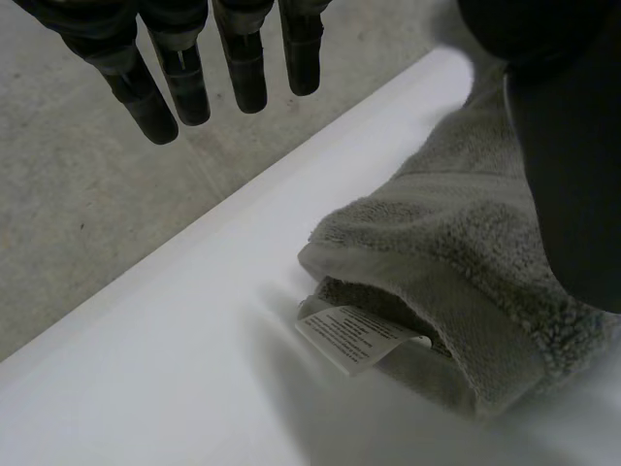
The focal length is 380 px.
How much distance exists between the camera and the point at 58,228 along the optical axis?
590 millimetres

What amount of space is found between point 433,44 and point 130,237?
733 mm

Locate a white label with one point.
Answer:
(359, 335)

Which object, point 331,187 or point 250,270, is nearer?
point 250,270

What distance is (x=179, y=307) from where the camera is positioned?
37.2 cm

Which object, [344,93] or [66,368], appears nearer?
[66,368]

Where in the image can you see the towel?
(466, 263)

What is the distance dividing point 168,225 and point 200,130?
17.3 centimetres

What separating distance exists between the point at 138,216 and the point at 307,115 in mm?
359

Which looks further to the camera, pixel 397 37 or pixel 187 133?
pixel 397 37

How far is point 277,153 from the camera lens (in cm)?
72.0

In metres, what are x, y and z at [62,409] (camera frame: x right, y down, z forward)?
(-0.210, 0.146, 0.318)

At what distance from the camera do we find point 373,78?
30.67 inches

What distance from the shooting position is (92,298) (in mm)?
585

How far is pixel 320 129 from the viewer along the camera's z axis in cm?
74.8

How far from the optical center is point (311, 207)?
0.447 metres

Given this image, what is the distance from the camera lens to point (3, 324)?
580mm

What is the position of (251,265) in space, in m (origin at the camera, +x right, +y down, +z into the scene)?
(-0.058, 0.029, 0.374)

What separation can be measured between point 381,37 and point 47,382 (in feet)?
2.601
